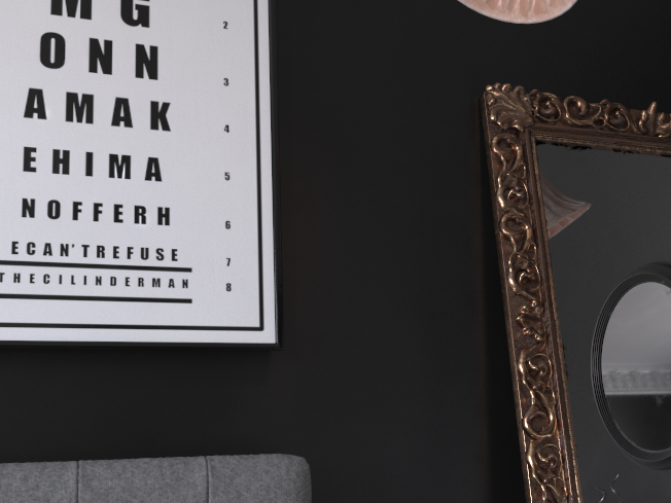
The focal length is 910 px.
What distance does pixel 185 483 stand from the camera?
1.70 m

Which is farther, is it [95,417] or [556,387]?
[556,387]

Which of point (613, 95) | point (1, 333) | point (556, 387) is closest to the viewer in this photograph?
point (1, 333)

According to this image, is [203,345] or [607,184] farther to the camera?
[607,184]

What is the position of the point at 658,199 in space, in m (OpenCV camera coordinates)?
(0.84, -0.14, 2.34)

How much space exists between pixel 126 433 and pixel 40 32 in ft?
2.75

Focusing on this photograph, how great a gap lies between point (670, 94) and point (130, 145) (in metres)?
1.48

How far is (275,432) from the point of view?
1.94 m

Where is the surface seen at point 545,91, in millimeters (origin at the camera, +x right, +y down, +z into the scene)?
(549, -419, 2372)

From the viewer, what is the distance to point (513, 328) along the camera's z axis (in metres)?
2.08

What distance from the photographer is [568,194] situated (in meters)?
2.26

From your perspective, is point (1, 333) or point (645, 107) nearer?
point (1, 333)

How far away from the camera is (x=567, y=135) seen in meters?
2.29

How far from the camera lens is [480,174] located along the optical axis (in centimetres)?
225

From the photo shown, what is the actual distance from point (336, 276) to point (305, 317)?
0.40 feet

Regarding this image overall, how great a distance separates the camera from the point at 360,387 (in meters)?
2.02

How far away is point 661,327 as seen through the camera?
221 cm

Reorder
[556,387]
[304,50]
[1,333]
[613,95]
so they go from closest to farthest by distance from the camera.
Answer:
1. [1,333]
2. [556,387]
3. [304,50]
4. [613,95]

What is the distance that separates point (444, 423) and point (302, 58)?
91cm

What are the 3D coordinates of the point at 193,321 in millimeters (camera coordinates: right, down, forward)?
(-289, 144, 1894)

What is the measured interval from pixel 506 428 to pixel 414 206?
569 millimetres

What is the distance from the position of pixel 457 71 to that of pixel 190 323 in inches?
37.1

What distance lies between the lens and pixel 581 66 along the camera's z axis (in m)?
2.43
